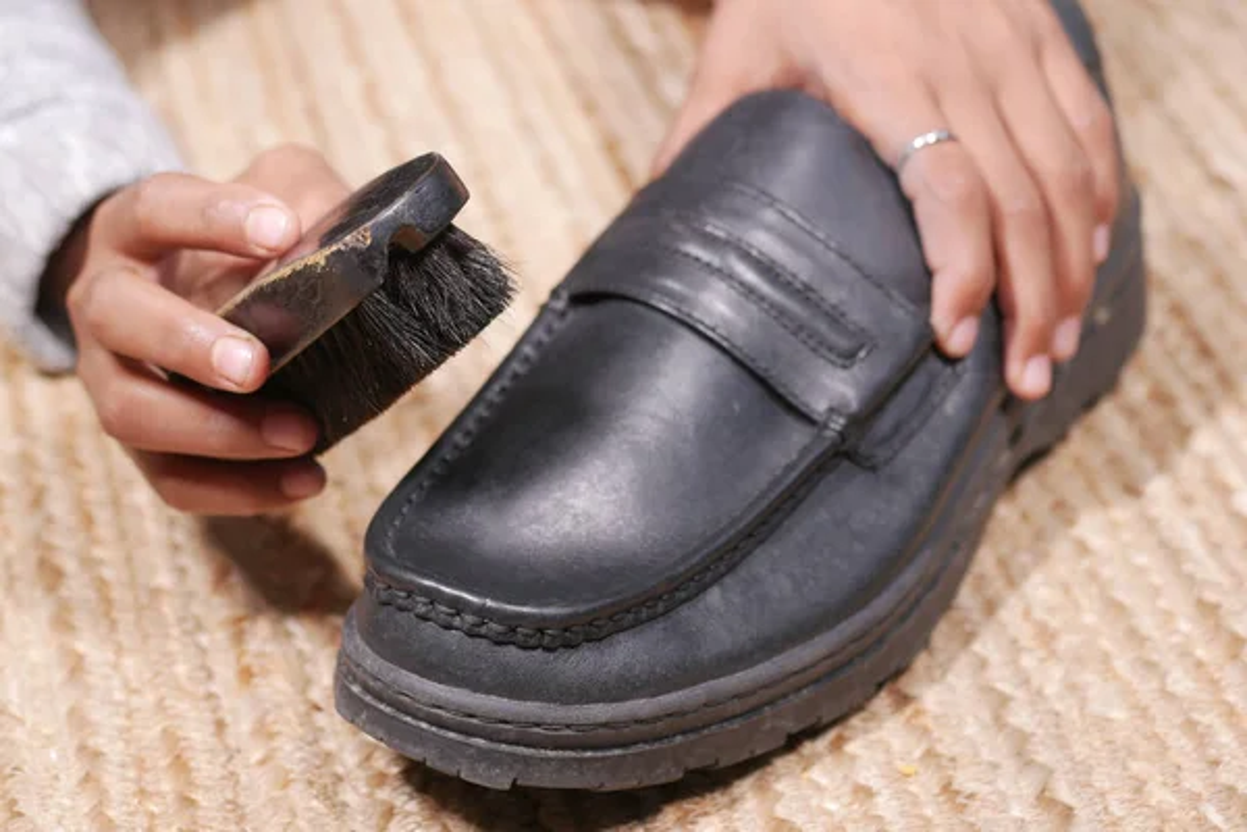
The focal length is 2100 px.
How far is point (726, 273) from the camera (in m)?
0.51
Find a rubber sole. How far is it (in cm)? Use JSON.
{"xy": [815, 687], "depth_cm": 50.3}
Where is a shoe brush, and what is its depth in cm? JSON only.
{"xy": [373, 298], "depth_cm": 46.1}
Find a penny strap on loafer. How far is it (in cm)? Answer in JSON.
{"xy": [761, 294], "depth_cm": 50.9}
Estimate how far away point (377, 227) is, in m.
0.44
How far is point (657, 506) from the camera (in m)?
0.48
